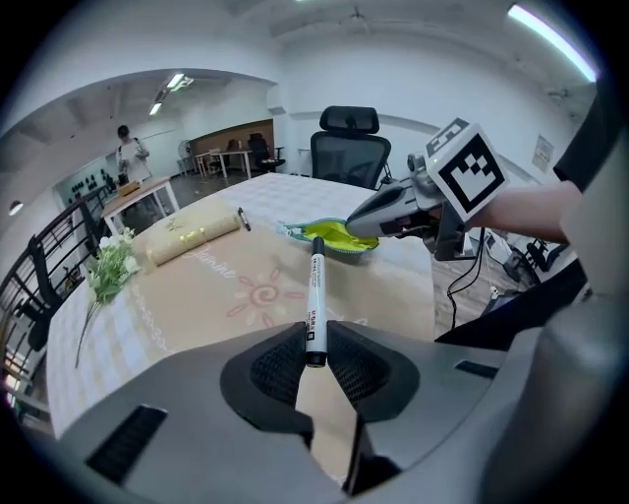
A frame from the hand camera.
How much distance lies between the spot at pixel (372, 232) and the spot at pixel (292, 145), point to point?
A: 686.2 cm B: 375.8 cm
B: 375.8 cm
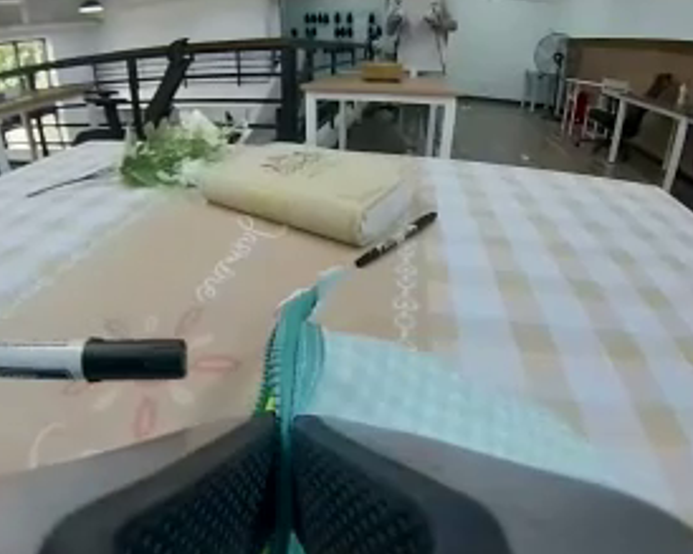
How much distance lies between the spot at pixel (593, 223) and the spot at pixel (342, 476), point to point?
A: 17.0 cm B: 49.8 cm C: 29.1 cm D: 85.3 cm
B: 49.8 cm
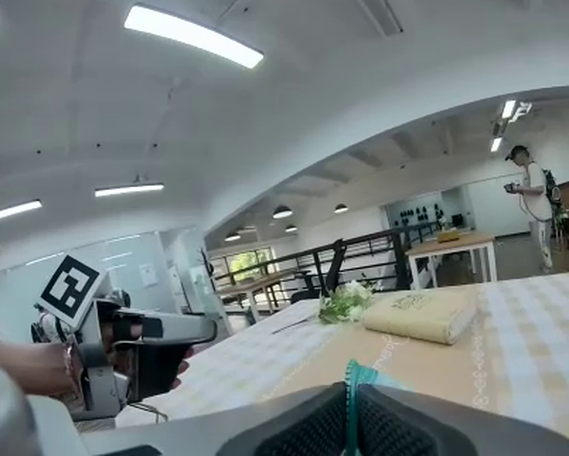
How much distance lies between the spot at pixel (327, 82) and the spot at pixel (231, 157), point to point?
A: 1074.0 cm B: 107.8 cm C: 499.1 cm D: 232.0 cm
D: 232.0 cm
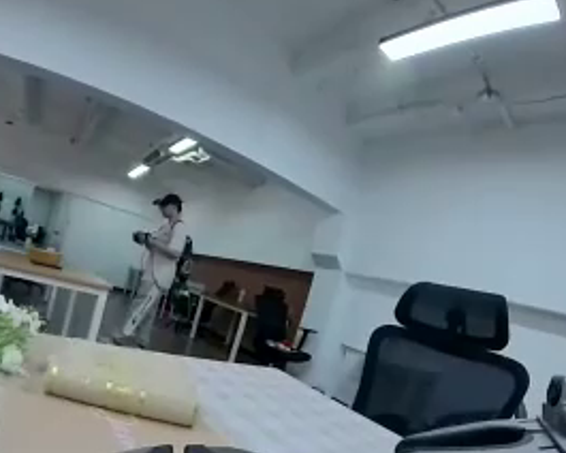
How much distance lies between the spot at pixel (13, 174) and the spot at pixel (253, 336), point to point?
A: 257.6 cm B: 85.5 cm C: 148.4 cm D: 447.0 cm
D: 447.0 cm
